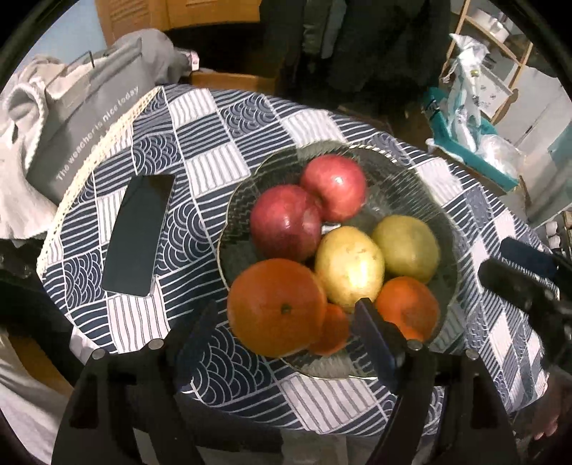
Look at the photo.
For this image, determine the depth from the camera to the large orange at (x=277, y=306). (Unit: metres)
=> 0.119 m
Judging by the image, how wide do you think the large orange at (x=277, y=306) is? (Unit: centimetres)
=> 6.4 cm
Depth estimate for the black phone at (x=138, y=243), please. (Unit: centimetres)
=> 21.1 cm
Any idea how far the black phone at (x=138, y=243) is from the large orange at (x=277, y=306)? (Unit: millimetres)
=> 190 mm
